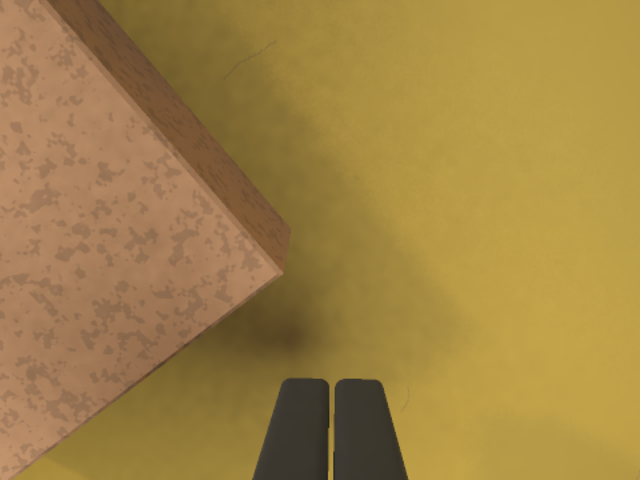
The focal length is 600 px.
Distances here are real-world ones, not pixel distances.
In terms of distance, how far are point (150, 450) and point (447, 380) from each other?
0.074 metres

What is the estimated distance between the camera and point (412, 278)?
0.135 metres

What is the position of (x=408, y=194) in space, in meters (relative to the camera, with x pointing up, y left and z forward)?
(0.010, -0.019, 0.129)

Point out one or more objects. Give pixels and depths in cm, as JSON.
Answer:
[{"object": "box", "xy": [60, 228], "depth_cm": 10.0}]

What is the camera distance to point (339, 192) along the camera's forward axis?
0.129 meters

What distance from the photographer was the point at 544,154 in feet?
0.415

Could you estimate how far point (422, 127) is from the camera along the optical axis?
0.125 meters

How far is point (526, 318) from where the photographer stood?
0.451 ft

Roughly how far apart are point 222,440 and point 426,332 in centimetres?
5.6

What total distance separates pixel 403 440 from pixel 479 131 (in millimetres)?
77

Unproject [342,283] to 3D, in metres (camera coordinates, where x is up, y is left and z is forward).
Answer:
(-0.010, -0.005, 0.135)

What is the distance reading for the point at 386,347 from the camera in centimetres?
14.0

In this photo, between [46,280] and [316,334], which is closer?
[46,280]

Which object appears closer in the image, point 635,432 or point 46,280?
point 46,280

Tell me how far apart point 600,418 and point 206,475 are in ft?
0.324

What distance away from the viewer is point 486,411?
14.5 centimetres

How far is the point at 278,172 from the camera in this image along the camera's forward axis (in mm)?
128
